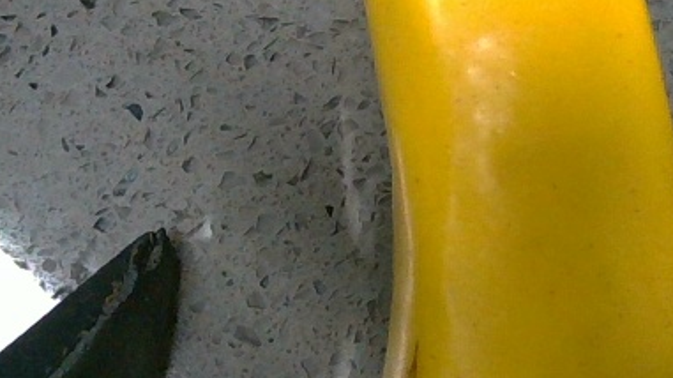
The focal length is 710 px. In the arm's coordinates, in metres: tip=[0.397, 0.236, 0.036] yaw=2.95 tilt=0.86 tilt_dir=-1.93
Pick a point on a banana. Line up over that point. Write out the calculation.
Banana: pixel (543, 368)
Going straight down, the gripper lands at: (435, 247)
Offset right in the picture ≈ 0.005 m
Offset up in the picture ≈ -0.014 m
Picture right, in the arm's axes = (cos(yaw), sin(yaw)) = (cos(2.95), sin(2.95)) = (-0.982, 0.190)
Picture up, in the arm's axes = (-sin(yaw), cos(yaw)) = (-0.190, -0.982)
Move = offset right · picture right + offset up · picture up = 0.005 · (-0.982, 0.190) + (-0.014) · (-0.190, -0.982) = (-0.002, 0.015) m
New position = tip + move = (0.397, 0.236) + (-0.002, 0.015) = (0.395, 0.251) m
Distance to move = √((-0.002)² + 0.015²) = 0.015 m
Lined up already (within 0.02 m)? 0.015 < 0.02, so yes
